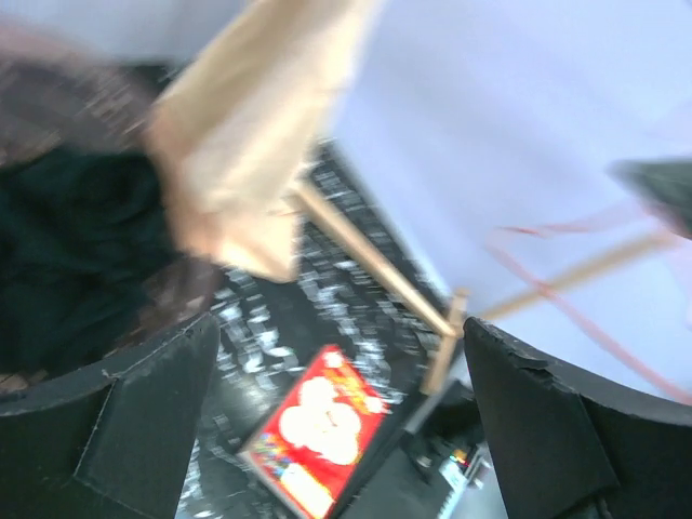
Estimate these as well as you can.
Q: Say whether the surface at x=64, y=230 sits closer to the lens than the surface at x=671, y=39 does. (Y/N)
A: Y
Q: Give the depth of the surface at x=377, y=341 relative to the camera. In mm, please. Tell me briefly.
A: The estimated depth of the surface at x=377, y=341 from the camera is 705 millimeters.
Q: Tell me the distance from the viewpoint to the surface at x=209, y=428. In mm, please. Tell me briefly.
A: The surface at x=209, y=428 sits 487 millimeters from the camera.
